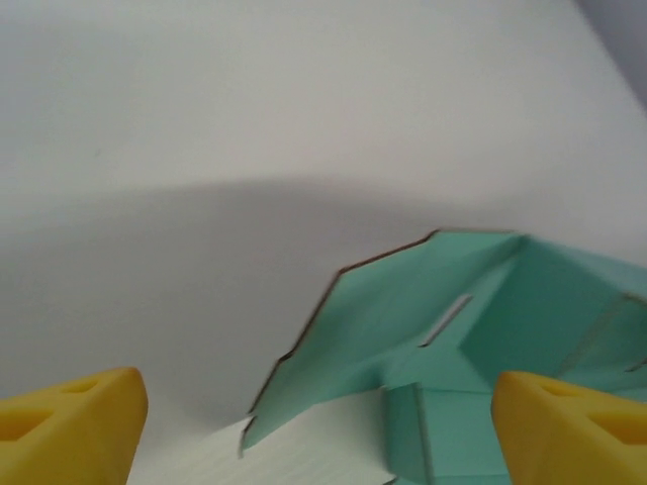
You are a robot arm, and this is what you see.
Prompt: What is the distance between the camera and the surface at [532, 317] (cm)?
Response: About 12.7 cm

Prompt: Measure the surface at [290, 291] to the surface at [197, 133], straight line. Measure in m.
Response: About 0.093 m

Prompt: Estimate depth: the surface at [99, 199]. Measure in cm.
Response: About 16.6 cm

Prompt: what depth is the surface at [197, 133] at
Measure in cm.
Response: About 20.1 cm

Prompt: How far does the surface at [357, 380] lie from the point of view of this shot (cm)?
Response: About 17.8 cm

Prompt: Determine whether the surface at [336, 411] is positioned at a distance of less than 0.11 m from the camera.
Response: No

